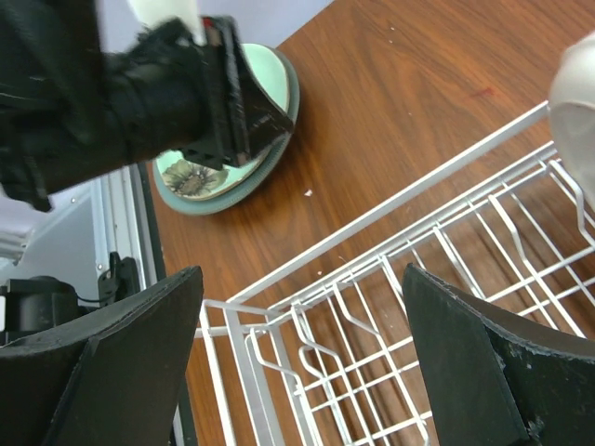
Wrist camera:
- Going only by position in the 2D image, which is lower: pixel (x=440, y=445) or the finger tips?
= pixel (x=440, y=445)
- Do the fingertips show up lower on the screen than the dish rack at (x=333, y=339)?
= no
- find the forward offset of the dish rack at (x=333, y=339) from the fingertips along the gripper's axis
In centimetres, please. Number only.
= 5.3
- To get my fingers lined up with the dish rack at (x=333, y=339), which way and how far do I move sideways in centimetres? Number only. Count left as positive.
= -2.7
